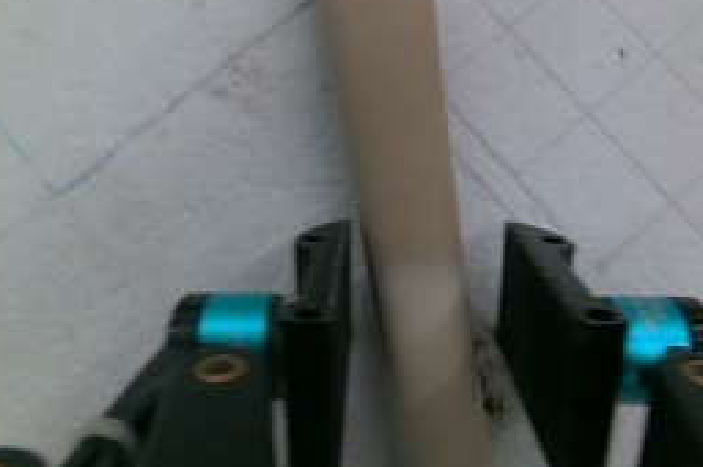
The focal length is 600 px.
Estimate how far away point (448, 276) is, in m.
0.09
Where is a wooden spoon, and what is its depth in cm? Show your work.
Location: (407, 232)
Opposite edges: (365, 249), (461, 237)
Size in the image = √((461 - 365)² + (249 - 237)²) = 97 px
Actual size ≈ 1.5 cm
Distance = focal length · actual size / size in the image = 600 · 1.5 / 97 = 9.3 cm
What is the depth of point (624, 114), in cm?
11.9
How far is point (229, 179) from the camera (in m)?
0.11
